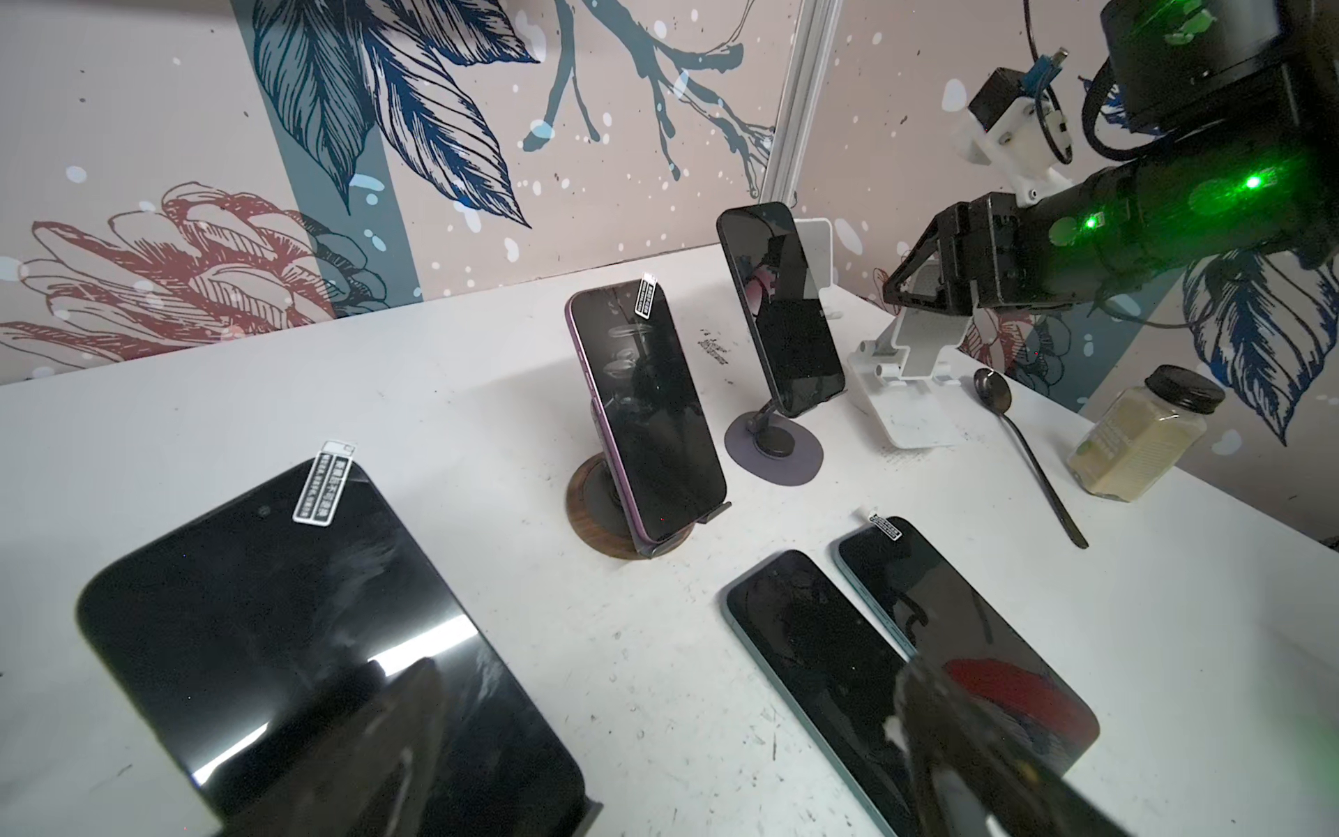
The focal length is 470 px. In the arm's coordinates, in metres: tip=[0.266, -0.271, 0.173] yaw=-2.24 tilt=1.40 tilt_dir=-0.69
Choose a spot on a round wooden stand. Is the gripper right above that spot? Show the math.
Round wooden stand: at (597, 518)
Where the gripper would land: below the image
Gap right in the image ≈ -0.025 m
Gap up in the image ≈ 0.166 m
Image right, in the arm's axes = (cos(yaw), sin(yaw)) = (cos(-2.24), sin(-2.24)) = (-0.620, -0.784)
Image up, in the arm's axes = (-sin(yaw), cos(yaw)) = (0.784, -0.620)
Move = gap right × image right + gap up × image up = -0.025 × (-0.620, -0.784) + 0.166 × (0.784, -0.620) = (0.146, -0.083) m
New position = tip + move = (0.266, -0.271) + (0.146, -0.083) = (0.412, -0.354) m
Distance to move = √(0.146² + (-0.083)²) = 0.168 m
Lined up (within 0.02 m)? 0.168 ≥ 0.02, so no
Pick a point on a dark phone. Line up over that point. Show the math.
Dark phone: at (946, 626)
Where the gripper would land: below the image
Gap right in the image ≈ 0.195 m
Gap up in the image ≈ 0.110 m
Image right, in the arm's axes = (cos(yaw), sin(yaw)) = (cos(-2.24), sin(-2.24)) = (-0.620, -0.784)
Image up, in the arm's axes = (-sin(yaw), cos(yaw)) = (0.784, -0.620)
Move = gap right × image right + gap up × image up = 0.195 × (-0.620, -0.784) + 0.110 × (0.784, -0.620) = (-0.035, -0.221) m
New position = tip + move = (0.266, -0.271) + (-0.035, -0.221) = (0.231, -0.492) m
Distance to move = √((-0.035)² + (-0.221)²) = 0.224 m
Lined up to begin with (within 0.02 m)? 0.224 ≥ 0.02, so no
